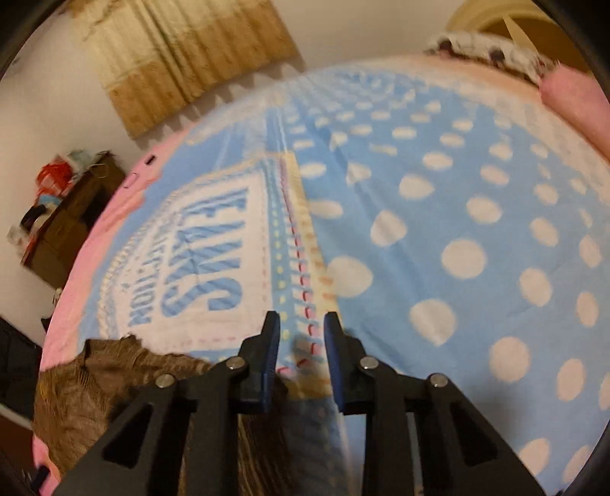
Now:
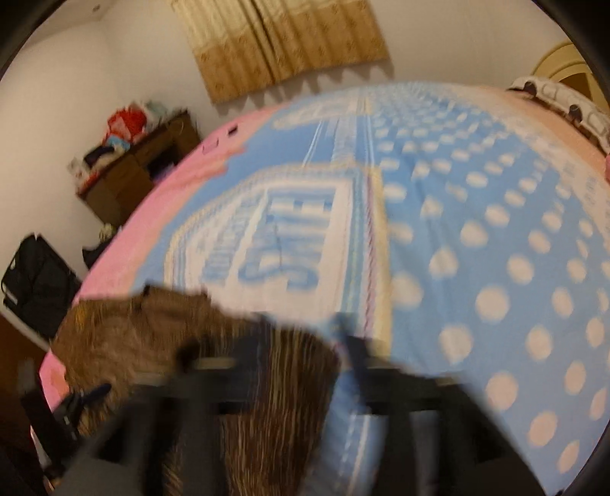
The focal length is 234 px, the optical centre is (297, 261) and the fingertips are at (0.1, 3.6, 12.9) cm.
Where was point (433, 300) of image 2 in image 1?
[387, 273]
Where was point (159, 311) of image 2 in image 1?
[100, 367]
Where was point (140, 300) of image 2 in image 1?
[84, 359]
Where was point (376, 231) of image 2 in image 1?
[296, 214]
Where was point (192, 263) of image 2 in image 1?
[121, 307]
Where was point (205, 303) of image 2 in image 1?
[133, 346]
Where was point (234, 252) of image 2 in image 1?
[155, 282]
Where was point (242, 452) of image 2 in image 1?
out of view
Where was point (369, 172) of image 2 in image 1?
[282, 157]
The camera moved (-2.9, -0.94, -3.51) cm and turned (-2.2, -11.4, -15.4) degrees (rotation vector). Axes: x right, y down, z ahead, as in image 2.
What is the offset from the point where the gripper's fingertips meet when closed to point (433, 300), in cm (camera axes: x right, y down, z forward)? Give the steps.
Match in image 1: (387, 273)
Lens distortion: too large to triangulate
Depth by eye ≈ 15.6 cm
Right of the camera ≈ 10.5 cm
Down from the camera ≈ 3.0 cm
Offset = (right, down, depth) - fingertips = (10.5, 3.0, 15.6) - (0.1, 3.6, 12.9) = (10.4, -0.6, 2.7) cm
Is that point where the fingertips would close? no
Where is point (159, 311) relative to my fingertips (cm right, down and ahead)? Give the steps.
Match in image 1: (100, 367)
Lens distortion: too large to triangulate
Depth by eye ≈ 23.9 cm
Right of the camera ≈ -16.4 cm
Down from the camera ≈ 6.0 cm
Offset = (right, down, depth) - fingertips = (-16.4, 6.0, 23.9) - (0.1, 3.6, 12.9) = (-16.5, 2.4, 11.0) cm
Is that point where the fingertips would close? no
